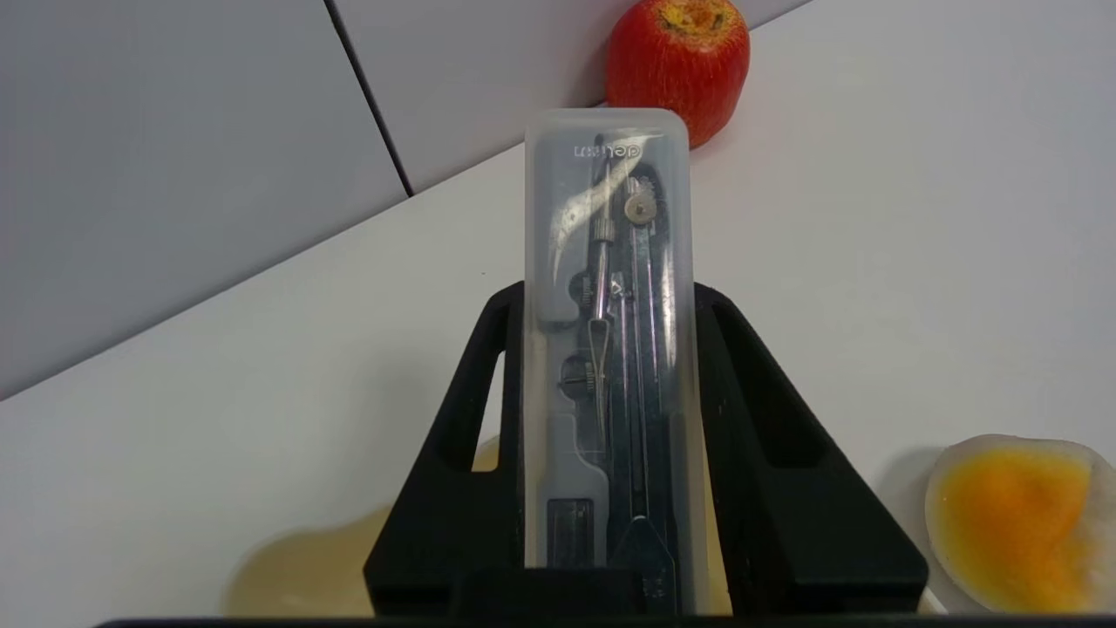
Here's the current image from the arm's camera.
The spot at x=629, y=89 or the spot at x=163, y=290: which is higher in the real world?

spot at x=629, y=89

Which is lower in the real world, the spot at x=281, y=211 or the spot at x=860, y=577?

spot at x=281, y=211

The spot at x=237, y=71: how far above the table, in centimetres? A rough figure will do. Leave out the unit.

11

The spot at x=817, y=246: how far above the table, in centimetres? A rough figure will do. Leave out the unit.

0

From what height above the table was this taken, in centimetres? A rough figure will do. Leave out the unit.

24

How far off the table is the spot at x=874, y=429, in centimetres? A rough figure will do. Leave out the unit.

0

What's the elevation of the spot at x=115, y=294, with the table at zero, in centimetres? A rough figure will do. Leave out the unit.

3

